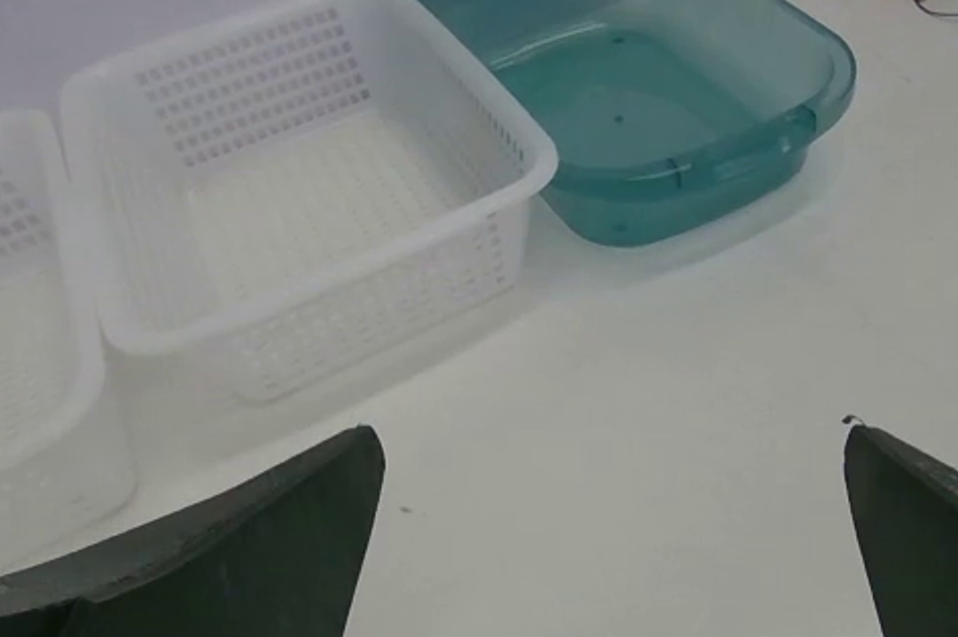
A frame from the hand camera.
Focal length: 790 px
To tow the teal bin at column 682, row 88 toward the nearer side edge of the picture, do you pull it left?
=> No
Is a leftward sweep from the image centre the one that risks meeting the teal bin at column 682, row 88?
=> No
